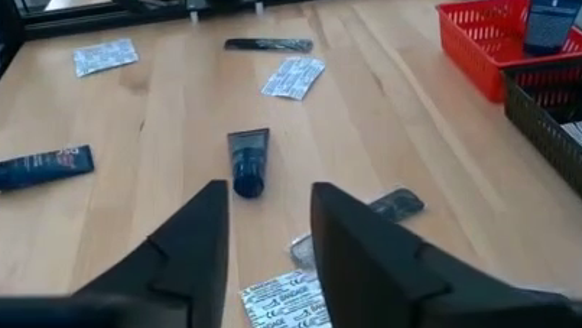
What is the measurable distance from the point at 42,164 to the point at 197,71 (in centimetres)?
24.0

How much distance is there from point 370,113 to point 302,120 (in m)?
0.075

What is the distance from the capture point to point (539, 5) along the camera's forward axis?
1.650 feet

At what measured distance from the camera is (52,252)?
404mm

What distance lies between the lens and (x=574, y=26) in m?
0.539

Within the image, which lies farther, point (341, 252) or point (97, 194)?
point (97, 194)

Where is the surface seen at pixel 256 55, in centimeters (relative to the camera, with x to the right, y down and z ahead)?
(-4.9, -15.0, 64.0)

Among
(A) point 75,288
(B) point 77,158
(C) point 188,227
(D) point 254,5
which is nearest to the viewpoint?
(C) point 188,227

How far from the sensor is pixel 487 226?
1.363 feet

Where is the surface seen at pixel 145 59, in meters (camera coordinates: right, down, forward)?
(-0.212, -0.151, 0.651)

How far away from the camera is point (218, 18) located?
0.738 metres

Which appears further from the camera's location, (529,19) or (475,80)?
(475,80)

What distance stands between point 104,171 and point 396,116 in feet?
1.051

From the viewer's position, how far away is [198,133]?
1.708ft

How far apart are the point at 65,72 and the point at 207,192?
2.089 feet

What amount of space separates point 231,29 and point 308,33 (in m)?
0.120

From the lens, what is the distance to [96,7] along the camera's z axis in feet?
2.453

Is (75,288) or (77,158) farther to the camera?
(77,158)

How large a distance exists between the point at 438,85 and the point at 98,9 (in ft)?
1.824

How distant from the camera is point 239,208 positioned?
1.432 feet

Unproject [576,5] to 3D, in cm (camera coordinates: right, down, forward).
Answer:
(28.1, -15.9, 49.0)

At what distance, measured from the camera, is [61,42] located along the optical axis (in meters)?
0.708

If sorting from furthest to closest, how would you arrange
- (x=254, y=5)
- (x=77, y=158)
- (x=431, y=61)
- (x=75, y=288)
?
(x=254, y=5) → (x=431, y=61) → (x=77, y=158) → (x=75, y=288)
